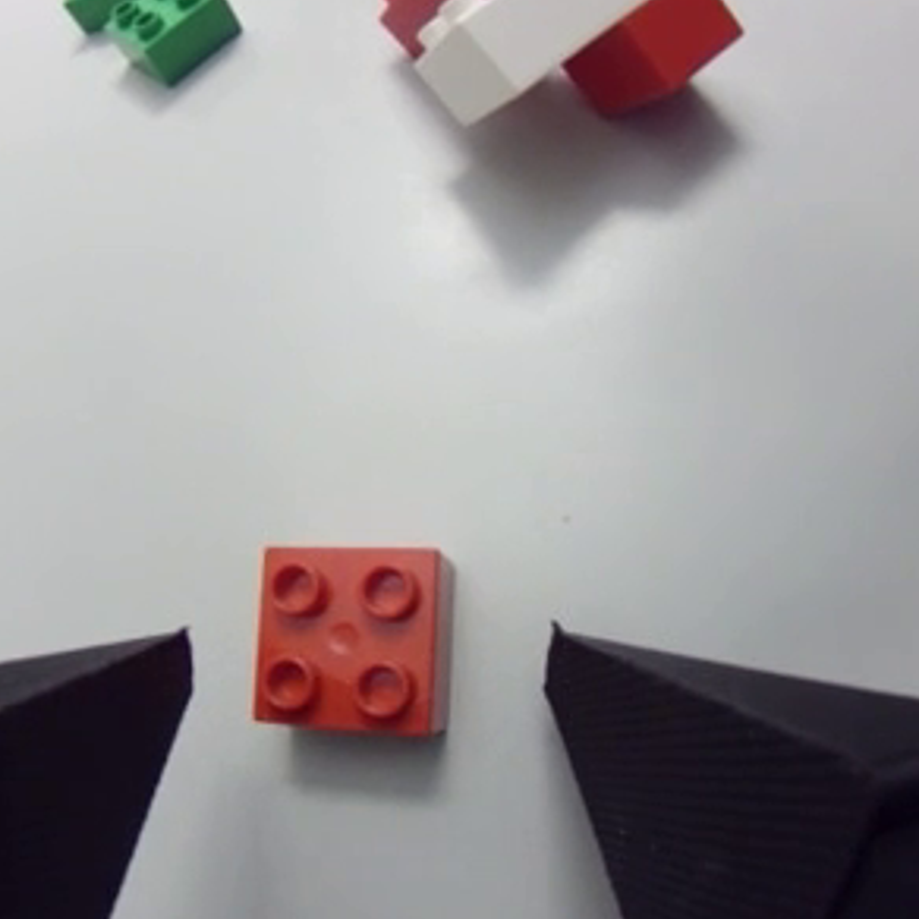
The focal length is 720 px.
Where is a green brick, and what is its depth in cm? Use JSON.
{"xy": [149, 4], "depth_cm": 19.0}
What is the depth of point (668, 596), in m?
0.122
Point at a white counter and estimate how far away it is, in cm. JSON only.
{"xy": [901, 363], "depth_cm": 12.0}
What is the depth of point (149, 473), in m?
0.159
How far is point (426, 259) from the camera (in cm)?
15.6
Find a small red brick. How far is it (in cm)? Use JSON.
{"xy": [357, 640], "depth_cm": 11.6}
